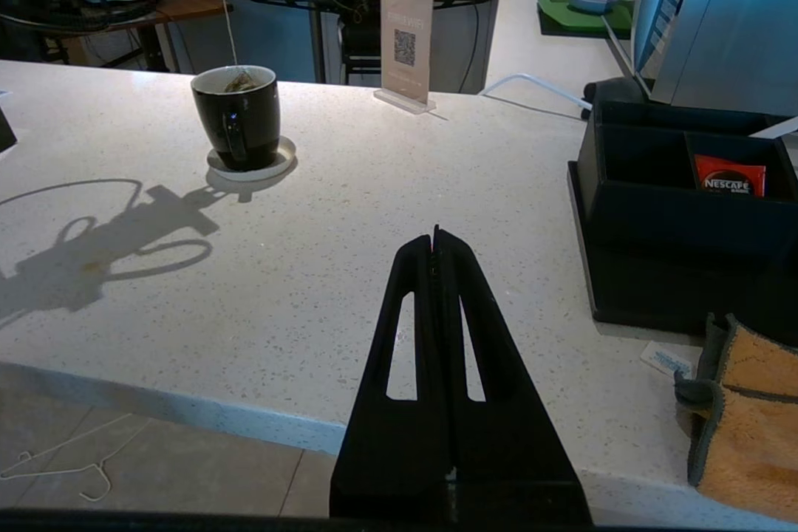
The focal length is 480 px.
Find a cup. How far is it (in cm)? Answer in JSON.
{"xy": [236, 115], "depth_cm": 48.9}
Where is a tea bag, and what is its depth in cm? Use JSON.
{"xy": [238, 82], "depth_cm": 52.0}
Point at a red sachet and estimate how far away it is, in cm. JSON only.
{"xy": [729, 178], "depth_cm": 44.3}
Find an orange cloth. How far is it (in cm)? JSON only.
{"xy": [784, 421], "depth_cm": 27.0}
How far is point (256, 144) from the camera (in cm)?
51.1
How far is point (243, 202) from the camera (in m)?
0.488
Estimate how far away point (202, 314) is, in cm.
37.5
